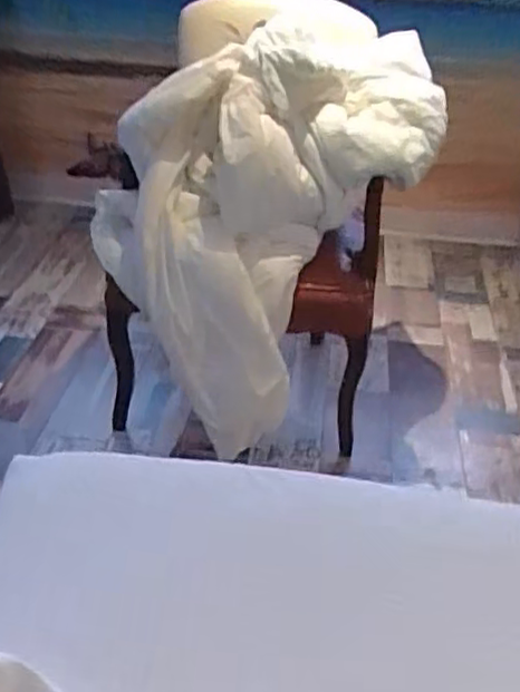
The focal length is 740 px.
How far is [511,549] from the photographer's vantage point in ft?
2.918

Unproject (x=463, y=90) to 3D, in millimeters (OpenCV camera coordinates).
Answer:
(601, -754, 2159)

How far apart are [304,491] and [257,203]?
0.667m

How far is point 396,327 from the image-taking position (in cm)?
221.9

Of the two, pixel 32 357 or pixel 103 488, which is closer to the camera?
pixel 103 488

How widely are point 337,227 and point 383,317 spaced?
0.779 meters

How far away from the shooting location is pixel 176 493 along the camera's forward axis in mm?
1002

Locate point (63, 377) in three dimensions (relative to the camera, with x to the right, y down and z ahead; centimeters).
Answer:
(-55.0, 8.7, 207.6)

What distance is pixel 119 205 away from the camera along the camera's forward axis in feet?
5.121

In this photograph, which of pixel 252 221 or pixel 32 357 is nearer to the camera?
pixel 252 221

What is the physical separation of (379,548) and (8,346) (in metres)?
1.468

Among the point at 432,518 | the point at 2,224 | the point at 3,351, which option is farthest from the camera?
the point at 2,224

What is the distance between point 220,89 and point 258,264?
36.3 centimetres

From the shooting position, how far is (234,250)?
1430 mm

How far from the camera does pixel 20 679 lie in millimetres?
698

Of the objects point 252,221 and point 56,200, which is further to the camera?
point 56,200

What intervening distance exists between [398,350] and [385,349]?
0.048m

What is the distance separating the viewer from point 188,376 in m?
1.525

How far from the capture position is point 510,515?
95.1 centimetres

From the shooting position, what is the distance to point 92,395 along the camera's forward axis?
2013mm

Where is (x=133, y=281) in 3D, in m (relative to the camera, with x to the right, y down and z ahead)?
(-0.261, -0.134, 1.524)

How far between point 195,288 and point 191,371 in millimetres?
180

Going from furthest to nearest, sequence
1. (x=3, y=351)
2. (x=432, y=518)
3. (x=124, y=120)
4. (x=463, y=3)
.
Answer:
(x=3, y=351) > (x=463, y=3) > (x=124, y=120) > (x=432, y=518)
